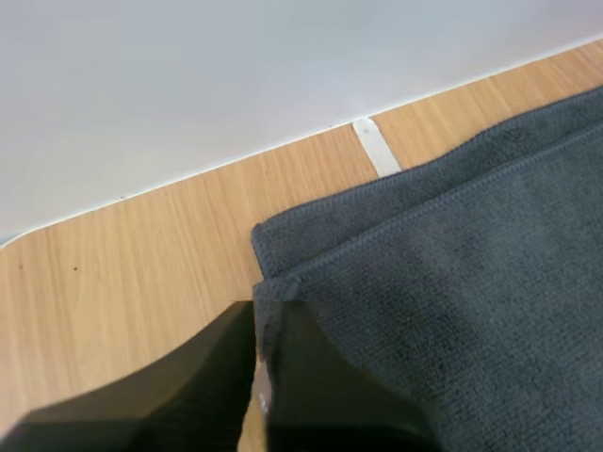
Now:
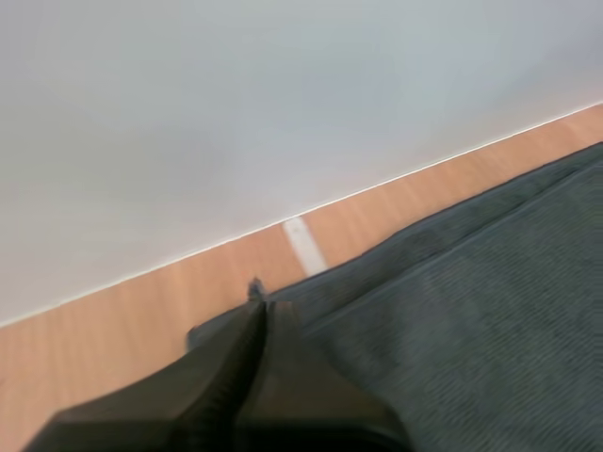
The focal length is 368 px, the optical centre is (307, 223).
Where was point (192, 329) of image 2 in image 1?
[256, 225]
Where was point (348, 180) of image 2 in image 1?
[428, 71]
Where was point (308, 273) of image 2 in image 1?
[380, 173]
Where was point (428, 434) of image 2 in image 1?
[517, 340]
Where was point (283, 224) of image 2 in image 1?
[353, 125]
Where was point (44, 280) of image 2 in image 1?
[113, 162]
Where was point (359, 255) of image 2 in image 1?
[437, 157]
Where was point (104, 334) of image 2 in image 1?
[169, 228]
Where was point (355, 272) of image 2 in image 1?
[434, 173]
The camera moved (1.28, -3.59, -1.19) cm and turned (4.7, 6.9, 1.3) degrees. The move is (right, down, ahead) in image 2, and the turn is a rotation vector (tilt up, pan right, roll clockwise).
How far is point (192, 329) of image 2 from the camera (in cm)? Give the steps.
Match in image 1: (256, 225)
Lens distortion: small
Corrected for the turn = (256, 225) rotated by (-4.7, -6.9, -1.3) degrees = (210, 257)
Parallax in y = 257 − 329 = -72 px
Pixels from centre = 257 − 223 = 34 px
Depth = (focal length × move down − pixels from centre × move ahead) ÷ parallax = (368 × (-3.59) − 34 × (-1.19)) ÷ (-72) = (-1321.12 − (-40.46)) ÷ (-72) = -1280.66 ÷ (-72) = 17.8 cm
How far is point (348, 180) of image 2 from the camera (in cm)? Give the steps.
Match in image 1: (428, 71)
Lens distortion: small
Corrected for the turn = (428, 71) rotated by (-4.7, -6.9, -1.3) degrees = (375, 107)
Parallax in y = 107 − 180 = -73 px
Pixels from centre = 107 − 223 = -116 px
Depth = (focal length × move down − pixels from centre × move ahead) ÷ parallax = (368 × (-3.59) − (-116) × (-1.19)) ÷ (-73) = (-1321.12 − 138.04) ÷ (-73) = -1459.16 ÷ (-73) = 20.0 cm
